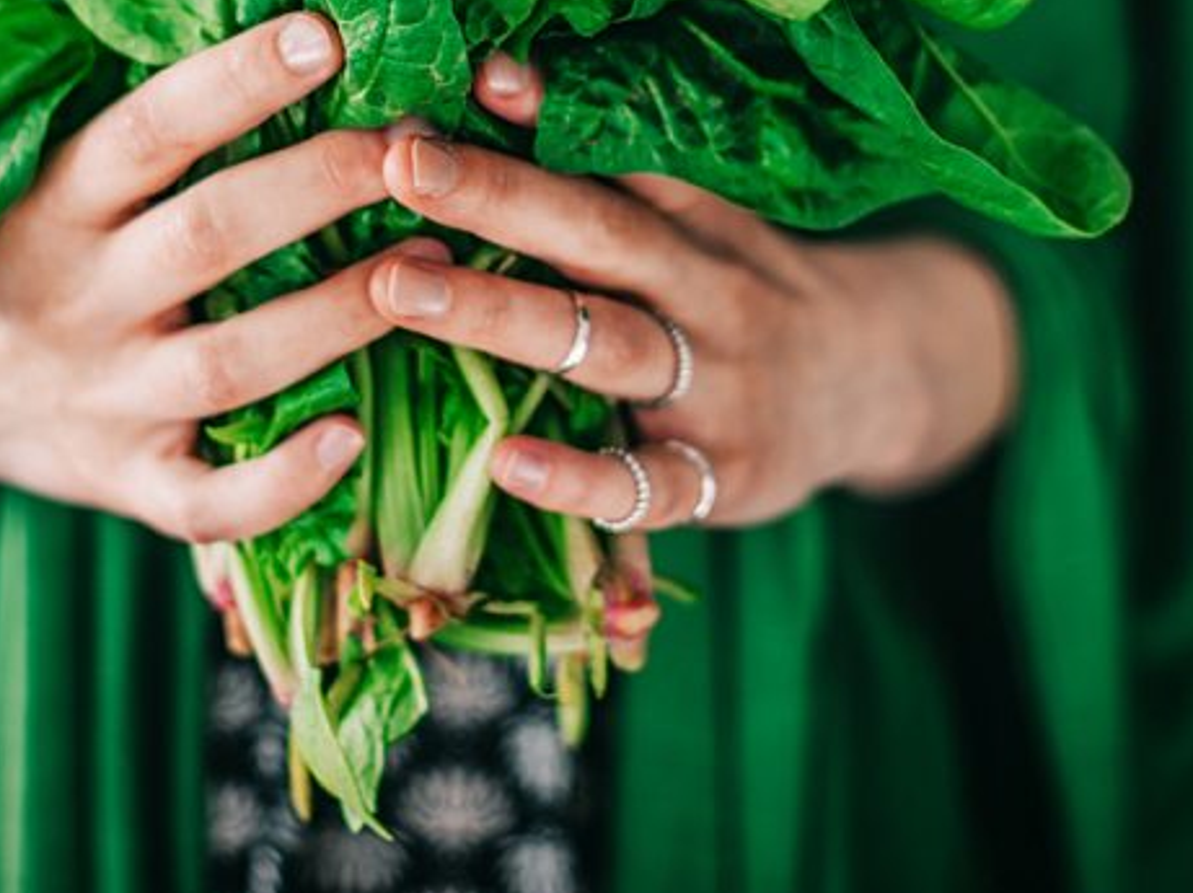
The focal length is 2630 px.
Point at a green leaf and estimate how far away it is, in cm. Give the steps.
Position in the image: (821, 117)
Edge pixels: (552, 81), (1124, 172)
Size in the image = sqrt((1124 - 552)**2 + (172 - 81)**2) = 579 px
True size ~ 13.1 cm
Distance from the camera = focal length * true size / size in the image = 2630 * 13.1 / 579 = 59.5 cm
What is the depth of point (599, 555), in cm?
65.3
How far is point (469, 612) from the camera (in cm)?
64.0
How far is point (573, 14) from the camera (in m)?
0.582
